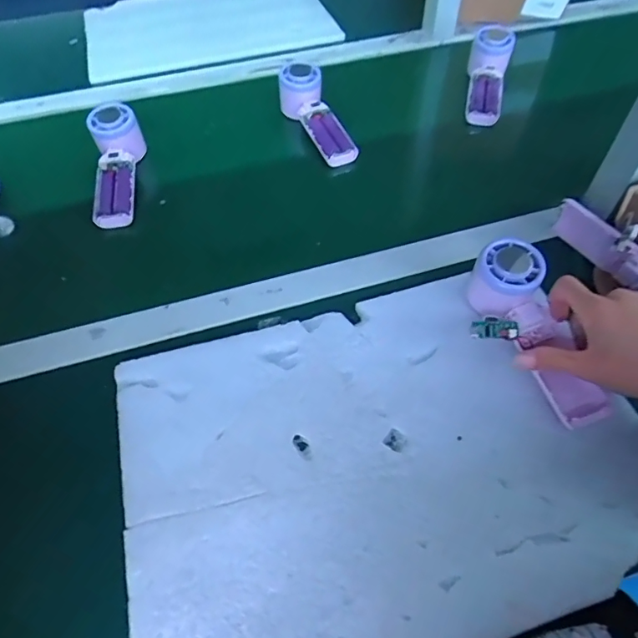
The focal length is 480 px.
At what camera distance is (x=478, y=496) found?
1.174ft

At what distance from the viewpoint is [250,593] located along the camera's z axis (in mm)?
326

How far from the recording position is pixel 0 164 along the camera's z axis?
0.713m

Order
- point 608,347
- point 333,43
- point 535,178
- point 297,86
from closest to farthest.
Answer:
1. point 608,347
2. point 297,86
3. point 333,43
4. point 535,178

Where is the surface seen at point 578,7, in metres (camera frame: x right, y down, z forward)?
(0.457, -0.549, 0.848)

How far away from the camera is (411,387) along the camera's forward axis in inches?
16.25

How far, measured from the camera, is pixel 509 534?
340 millimetres

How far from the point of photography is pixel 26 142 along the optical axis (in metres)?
0.706

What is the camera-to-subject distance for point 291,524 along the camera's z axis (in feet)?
1.145

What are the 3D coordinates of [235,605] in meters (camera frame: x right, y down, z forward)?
(-0.056, 0.191, 0.322)

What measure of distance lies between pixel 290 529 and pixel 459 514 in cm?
12.4

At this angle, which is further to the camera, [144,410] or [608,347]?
[144,410]

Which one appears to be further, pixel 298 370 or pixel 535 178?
pixel 535 178

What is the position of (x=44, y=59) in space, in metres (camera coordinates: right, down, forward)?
(-0.454, -0.429, 0.796)

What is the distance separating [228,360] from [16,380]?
0.193 m

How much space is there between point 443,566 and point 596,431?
0.534 feet

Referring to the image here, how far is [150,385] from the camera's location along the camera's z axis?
0.411 metres

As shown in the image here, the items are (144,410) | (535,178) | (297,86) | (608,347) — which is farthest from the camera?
(535,178)

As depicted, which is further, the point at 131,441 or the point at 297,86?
the point at 297,86

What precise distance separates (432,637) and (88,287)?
2.088 feet

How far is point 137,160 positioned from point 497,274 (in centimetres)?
44.5

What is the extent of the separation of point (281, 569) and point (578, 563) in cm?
20.4

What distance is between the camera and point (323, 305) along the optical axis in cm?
46.9
